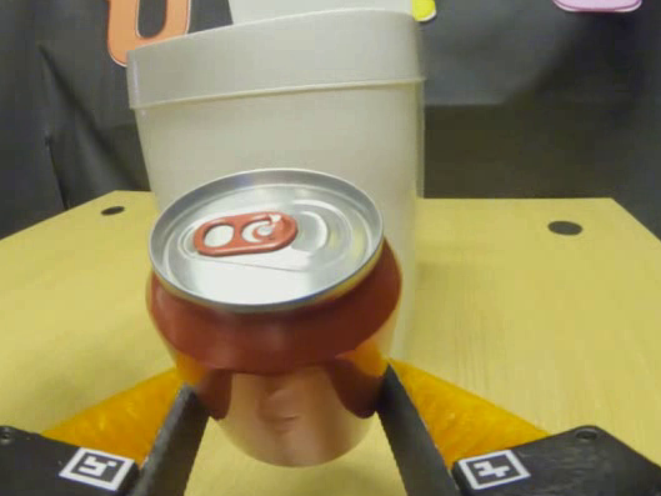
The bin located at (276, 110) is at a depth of 19.6 cm.
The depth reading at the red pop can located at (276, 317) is 7.9 cm.
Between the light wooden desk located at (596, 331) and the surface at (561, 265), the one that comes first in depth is the light wooden desk located at (596, 331).
